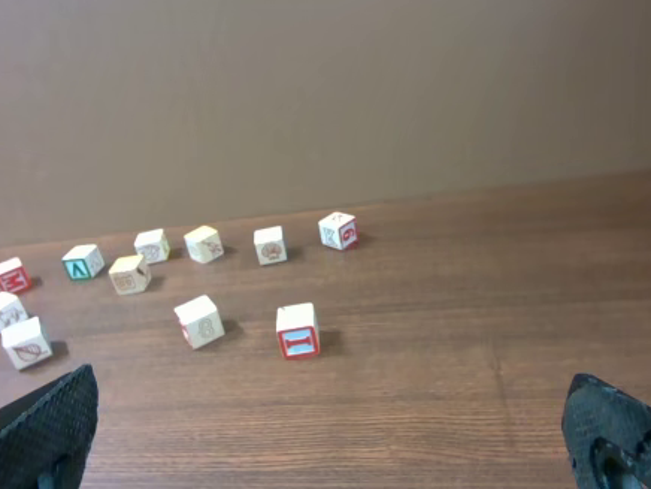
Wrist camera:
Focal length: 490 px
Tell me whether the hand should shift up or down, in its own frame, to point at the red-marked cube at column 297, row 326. down
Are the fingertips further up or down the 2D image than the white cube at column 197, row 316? down
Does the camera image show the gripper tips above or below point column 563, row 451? above
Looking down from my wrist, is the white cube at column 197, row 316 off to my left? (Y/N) Y
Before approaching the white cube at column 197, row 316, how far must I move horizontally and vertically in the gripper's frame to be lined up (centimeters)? left: 11.4, then down: 17.3
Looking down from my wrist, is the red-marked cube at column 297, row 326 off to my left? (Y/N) Y
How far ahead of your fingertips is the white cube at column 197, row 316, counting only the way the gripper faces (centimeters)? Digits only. 26.5
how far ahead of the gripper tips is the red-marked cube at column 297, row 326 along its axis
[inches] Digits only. 9.2
